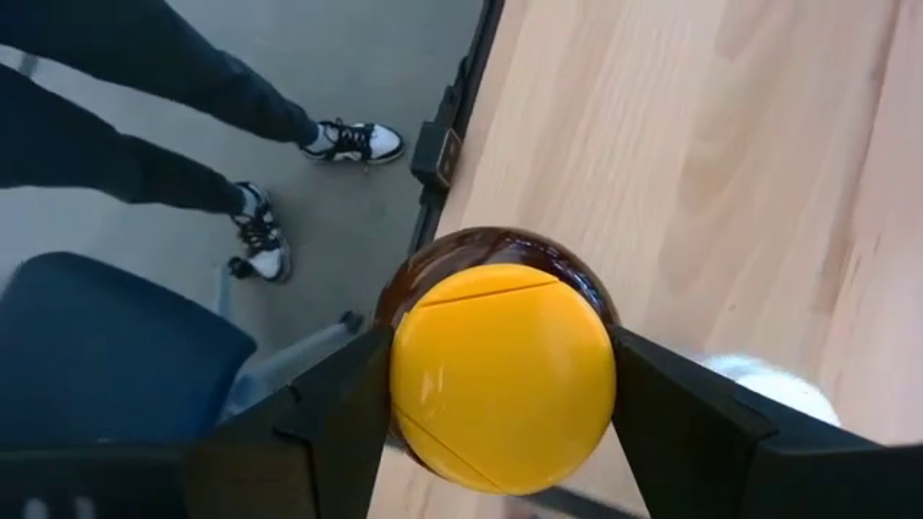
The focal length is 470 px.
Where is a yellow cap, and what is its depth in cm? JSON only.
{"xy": [502, 378], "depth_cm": 8.9}
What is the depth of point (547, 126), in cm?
28.2
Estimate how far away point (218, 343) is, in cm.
79.2
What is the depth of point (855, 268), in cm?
37.3
